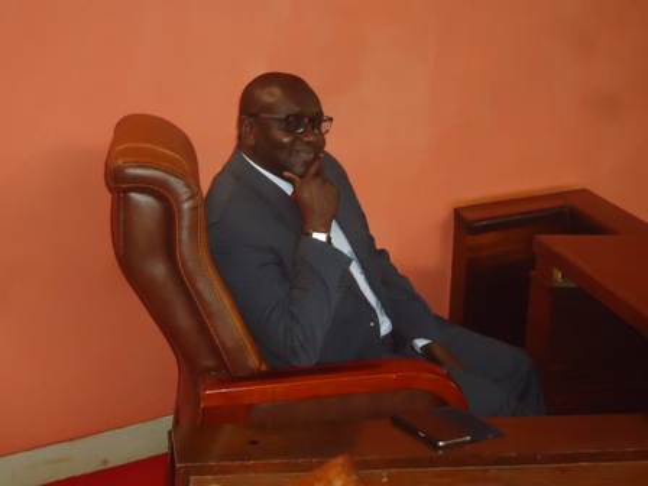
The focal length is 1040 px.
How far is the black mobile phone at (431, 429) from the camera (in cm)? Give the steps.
Edge pixels: (391, 416), (471, 439)
True size across the view ≈ 15.1 cm
Size in pixels = √((471 − 391)² + (439 − 416)²) = 83 px
Depth = focal length × true size ÷ size in pixels = 1040 × 15.1 ÷ 83 = 189.2 cm
